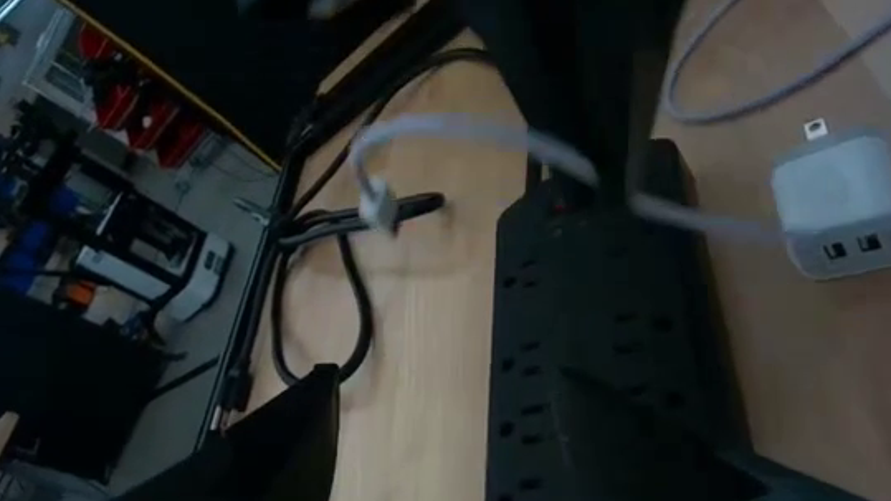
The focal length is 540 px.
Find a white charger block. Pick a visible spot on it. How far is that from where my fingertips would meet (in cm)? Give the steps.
Where the fingertips would meet: pixel (443, 389), depth ≈ 11.0 cm
White charger block: pixel (847, 215), depth ≈ 16.9 cm
Forward = object depth - fingertip depth = 16.9 - 11.0 = 5.9 cm
Right of the fingertips ≈ 13.5 cm
Down from the fingertips ≈ -4.5 cm
Distance = sqrt(forward^2 + right^2 + down^2) = sqrt(5.9^2 + 13.5^2 + (-4.5)^2) = 15.4 cm
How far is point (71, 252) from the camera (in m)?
2.910
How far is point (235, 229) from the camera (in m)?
3.208
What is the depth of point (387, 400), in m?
0.335
